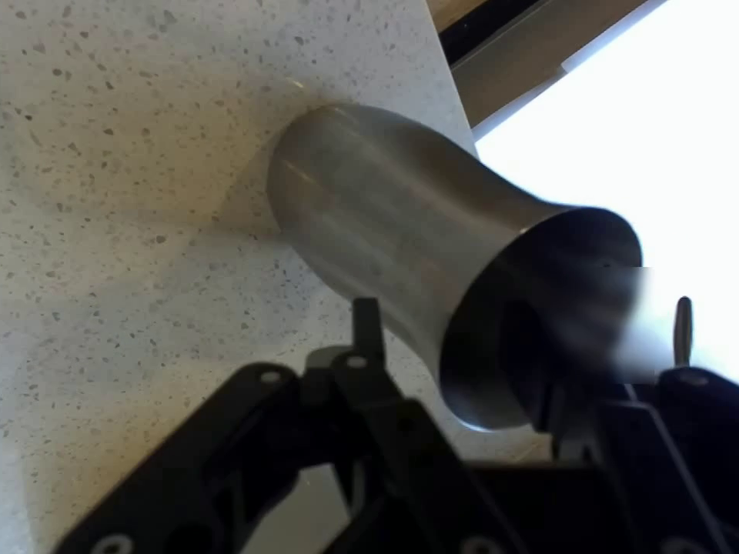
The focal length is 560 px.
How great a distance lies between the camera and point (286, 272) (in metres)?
0.317

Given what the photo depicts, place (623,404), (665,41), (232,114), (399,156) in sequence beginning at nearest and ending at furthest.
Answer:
1. (623,404)
2. (399,156)
3. (232,114)
4. (665,41)

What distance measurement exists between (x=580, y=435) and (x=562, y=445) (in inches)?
0.79

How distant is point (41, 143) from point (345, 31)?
14.6cm

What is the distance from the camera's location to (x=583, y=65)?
115.5 cm

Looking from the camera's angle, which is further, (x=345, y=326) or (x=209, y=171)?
(x=345, y=326)

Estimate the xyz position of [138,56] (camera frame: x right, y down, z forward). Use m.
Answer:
(-0.097, -0.093, 0.233)

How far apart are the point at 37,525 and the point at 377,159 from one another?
11.03 inches

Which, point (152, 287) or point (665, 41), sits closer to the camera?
point (152, 287)

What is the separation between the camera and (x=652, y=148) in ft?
3.510

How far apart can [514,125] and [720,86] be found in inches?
13.90

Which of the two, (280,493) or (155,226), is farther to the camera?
(155,226)

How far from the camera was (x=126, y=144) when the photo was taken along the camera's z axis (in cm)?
24.6

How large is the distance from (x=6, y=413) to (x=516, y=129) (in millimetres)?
1103

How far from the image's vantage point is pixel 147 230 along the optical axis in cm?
26.8

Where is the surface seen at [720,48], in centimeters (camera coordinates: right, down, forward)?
(60.1, -39.4, 100.7)

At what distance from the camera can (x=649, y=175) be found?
1073 mm

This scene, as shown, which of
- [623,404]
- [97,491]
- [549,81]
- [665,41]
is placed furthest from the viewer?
[549,81]

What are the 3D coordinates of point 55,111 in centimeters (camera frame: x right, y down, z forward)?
(-13.0, -6.9, 22.7)

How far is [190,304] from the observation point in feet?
0.974

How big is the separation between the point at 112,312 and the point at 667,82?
1.095m

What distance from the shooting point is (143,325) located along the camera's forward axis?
0.289 meters

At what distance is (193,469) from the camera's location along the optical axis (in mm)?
90
